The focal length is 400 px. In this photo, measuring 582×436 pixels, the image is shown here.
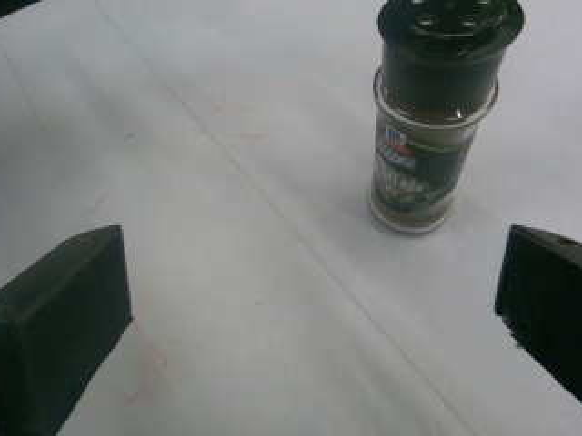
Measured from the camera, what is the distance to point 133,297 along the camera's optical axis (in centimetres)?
19.8

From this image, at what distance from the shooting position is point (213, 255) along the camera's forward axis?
0.671ft

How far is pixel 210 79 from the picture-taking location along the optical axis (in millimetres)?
283

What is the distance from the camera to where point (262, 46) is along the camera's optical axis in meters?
0.296

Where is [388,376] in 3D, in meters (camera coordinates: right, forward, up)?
(0.040, 0.164, -0.065)

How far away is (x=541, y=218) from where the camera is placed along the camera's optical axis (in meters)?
0.194

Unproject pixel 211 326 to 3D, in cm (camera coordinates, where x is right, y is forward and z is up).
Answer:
(-3.7, 18.4, -5.1)

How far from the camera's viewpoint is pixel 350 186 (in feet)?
0.713

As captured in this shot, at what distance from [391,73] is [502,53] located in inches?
1.24

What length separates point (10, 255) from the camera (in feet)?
0.726

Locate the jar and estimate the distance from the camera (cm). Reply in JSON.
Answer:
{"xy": [426, 137], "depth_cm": 14.0}

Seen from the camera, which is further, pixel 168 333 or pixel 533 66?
pixel 533 66

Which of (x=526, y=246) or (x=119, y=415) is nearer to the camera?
(x=526, y=246)

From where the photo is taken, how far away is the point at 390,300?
0.181 metres

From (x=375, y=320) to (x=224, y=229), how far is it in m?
0.090

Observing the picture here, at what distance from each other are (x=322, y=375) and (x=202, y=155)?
5.78 inches

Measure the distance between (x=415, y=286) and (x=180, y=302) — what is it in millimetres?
112

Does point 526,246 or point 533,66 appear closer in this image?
point 526,246
